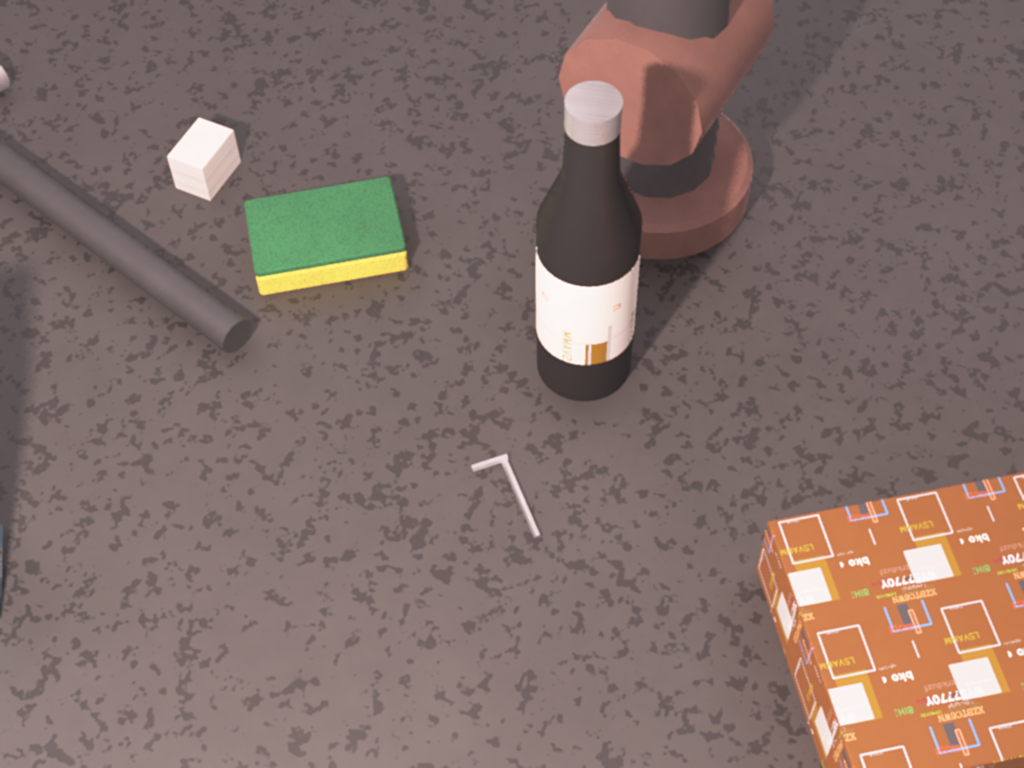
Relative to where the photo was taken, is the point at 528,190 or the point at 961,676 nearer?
the point at 961,676

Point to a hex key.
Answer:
(515,487)

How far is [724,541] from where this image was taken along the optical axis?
0.912 metres

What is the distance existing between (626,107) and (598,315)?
0.136 metres

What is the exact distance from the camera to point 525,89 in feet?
3.695

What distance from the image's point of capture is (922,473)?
936 millimetres

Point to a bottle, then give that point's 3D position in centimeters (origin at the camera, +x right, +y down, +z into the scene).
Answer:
[587, 254], at (4.2, -7.1, 85.4)

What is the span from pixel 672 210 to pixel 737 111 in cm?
14.0

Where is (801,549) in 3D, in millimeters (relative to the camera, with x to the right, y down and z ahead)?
(157, 90, 843)

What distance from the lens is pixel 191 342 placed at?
3.283 feet

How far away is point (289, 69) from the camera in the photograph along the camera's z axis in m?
1.142

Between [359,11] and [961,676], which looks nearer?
[961,676]

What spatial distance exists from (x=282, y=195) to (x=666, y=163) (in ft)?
0.859

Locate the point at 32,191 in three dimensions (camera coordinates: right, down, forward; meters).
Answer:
(-0.324, -0.130, 1.047)

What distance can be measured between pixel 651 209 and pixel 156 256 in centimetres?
32.5

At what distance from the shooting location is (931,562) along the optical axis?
837 mm

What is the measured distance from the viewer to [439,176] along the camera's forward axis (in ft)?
3.541

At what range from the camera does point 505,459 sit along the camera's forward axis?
94.2 centimetres
